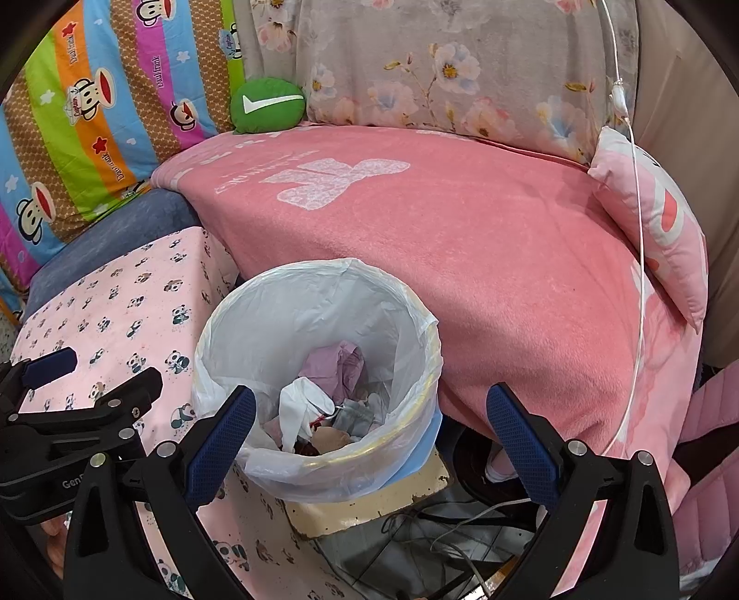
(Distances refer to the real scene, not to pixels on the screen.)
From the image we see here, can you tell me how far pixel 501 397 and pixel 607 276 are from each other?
0.335 meters

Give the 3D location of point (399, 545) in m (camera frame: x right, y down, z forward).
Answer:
(0.084, 0.699, 0.640)

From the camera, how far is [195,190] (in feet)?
1.948

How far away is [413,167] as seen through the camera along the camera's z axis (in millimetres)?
519

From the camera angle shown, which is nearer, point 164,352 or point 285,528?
point 164,352

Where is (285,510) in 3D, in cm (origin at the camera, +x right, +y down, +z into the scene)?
(-13.3, 30.9, 35.2)

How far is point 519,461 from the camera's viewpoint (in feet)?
0.258

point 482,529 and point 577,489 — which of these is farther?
point 482,529

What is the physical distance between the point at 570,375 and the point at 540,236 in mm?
211

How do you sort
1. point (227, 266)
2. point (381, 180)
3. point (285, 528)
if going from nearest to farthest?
point (285, 528)
point (381, 180)
point (227, 266)

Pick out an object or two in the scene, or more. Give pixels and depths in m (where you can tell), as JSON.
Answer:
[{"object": "trash", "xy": [333, 383], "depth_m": 0.378}, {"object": "hanging white cable", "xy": [639, 230]}]

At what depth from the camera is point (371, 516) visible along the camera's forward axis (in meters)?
0.347

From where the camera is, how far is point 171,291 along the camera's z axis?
347mm

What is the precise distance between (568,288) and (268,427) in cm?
41.9

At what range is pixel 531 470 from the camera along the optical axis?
0.070m

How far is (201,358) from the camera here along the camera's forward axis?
0.798 feet

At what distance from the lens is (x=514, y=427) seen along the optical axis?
8.6cm

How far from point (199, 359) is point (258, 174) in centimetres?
47.0
